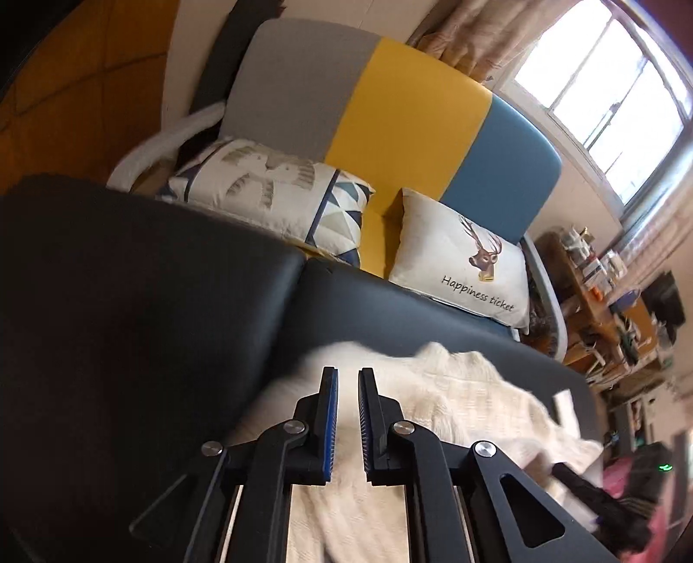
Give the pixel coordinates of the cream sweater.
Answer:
(454, 403)

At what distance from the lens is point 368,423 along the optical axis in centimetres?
8.5

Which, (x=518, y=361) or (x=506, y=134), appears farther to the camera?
(x=506, y=134)

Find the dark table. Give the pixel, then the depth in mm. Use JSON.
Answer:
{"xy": [150, 303], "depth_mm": 250}

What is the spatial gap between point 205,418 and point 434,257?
2.067 feet

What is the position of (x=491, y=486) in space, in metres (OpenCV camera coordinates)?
(0.038, 0.048, 0.049)

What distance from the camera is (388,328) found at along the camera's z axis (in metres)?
0.353

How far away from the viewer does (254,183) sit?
54.2 centimetres

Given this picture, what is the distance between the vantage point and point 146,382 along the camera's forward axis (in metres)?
0.205

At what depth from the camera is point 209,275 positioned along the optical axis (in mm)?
300

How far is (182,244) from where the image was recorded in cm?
30.8

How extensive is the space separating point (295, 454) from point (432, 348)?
0.291m

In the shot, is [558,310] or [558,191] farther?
[558,191]

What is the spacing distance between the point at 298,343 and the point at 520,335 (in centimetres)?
84.3

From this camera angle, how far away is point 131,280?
0.252m

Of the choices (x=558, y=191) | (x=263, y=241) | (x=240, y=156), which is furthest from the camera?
(x=558, y=191)

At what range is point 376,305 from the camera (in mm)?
366

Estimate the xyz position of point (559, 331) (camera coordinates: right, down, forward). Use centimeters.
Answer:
(63.4, 8.6, 59.8)
